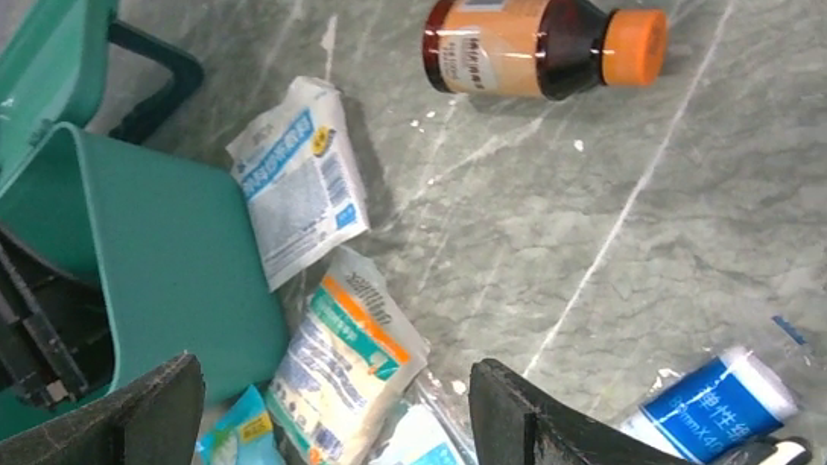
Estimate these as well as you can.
> If you faced the camera, which of your ears, right or left, would be farther from the orange cap at (636, 41)?
Right.
> Would shifting the gripper to the left, as the camera sees it, shrink its sideways misalignment with the orange cap at (636, 41)?
No.
> Moving the brown bottle at (554, 46) the greatest distance sideways to touch a side border, which border, right or left, would it touch?
Left.
> Should a rope on the brown bottle at (554, 46) be pulled leftwards to centre it in the frame?
Yes.
